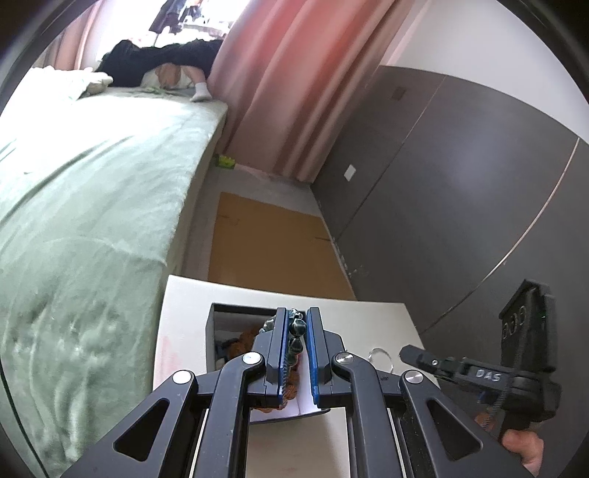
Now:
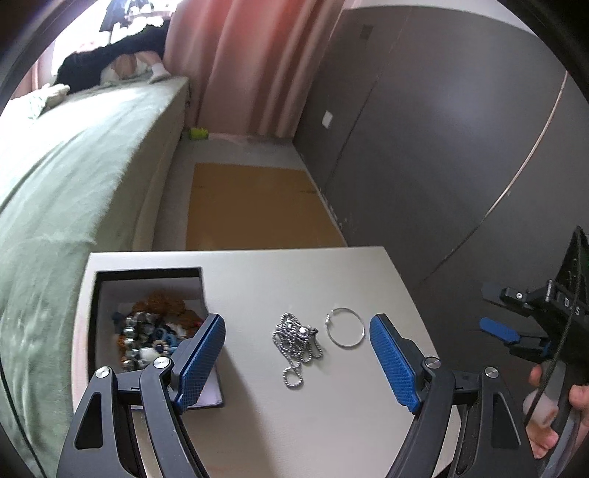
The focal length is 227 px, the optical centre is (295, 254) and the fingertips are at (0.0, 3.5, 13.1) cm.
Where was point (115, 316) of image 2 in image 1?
[214, 345]
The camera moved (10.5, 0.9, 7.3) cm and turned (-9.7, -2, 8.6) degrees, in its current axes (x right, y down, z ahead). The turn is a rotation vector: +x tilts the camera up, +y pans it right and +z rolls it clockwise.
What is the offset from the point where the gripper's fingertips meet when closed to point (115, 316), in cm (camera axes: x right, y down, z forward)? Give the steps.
Match in image 1: (214, 345)
Lens distortion: too large to triangulate
Depth ~ 15.8 cm
Right of the camera ~ -17.2 cm
Down from the camera ~ 5.9 cm
Offset = (right, down, depth) - fingertips = (-17.2, 5.9, 15.8) - (0.0, 3.5, 13.1) = (-17.2, 2.4, 2.7) cm
If I closed now, would that point be between the fingertips? no
